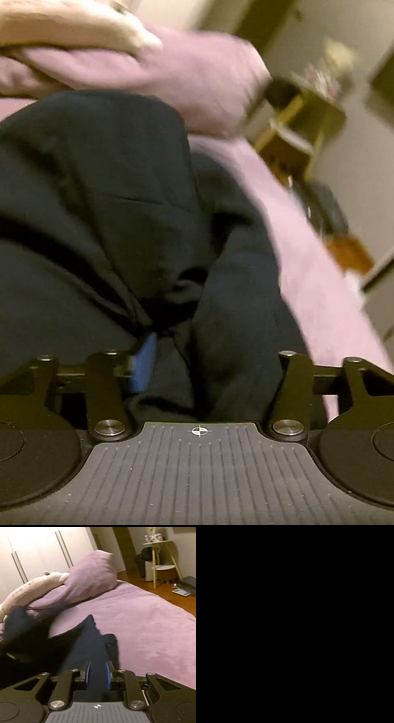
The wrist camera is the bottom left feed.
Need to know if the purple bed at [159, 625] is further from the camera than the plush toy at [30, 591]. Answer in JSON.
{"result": false}
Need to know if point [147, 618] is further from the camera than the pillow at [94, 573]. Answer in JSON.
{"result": false}
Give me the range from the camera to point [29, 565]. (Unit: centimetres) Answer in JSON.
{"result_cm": 190.9}
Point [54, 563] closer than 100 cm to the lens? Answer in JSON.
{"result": false}
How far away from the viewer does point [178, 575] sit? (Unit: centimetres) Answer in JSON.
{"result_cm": 175.4}
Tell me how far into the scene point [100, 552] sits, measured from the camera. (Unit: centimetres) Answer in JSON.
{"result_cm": 74.8}
